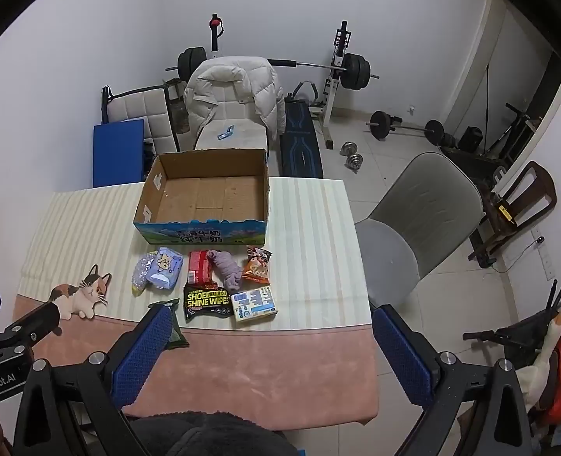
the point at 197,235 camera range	50cm.
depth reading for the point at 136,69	102cm.
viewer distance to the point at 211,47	139cm.
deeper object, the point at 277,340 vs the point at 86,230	The point at 86,230.
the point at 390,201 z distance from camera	87cm.
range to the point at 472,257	131cm.
